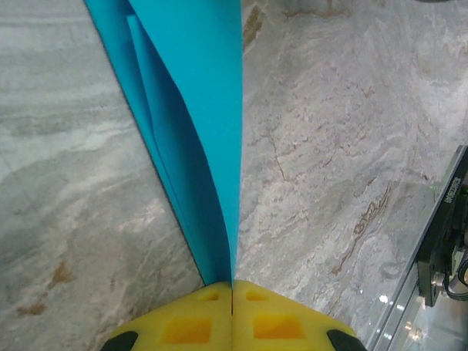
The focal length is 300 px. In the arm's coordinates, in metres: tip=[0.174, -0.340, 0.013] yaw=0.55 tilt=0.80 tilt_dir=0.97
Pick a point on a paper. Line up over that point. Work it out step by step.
Paper: at (173, 50)
Going straight down, the gripper lands at: (222, 295)
Offset right in the image ≈ -0.017 m
Offset up in the image ≈ 0.069 m
Image right, in the arm's axes = (cos(yaw), sin(yaw)) = (cos(0.55), sin(0.55)) = (0.853, 0.523)
Image up, in the arm's axes = (-sin(yaw), cos(yaw)) = (-0.523, 0.853)
Move = offset right × image right + offset up × image up = -0.017 × (0.853, 0.523) + 0.069 × (-0.523, 0.853) = (-0.051, 0.050) m
Target = tip + move = (0.174, -0.340) + (-0.051, 0.050) = (0.123, -0.290) m
Distance to move = √((-0.051)² + 0.050²) = 0.071 m
Already lined up (within 0.02 m)? 0.071 ≥ 0.02, so no
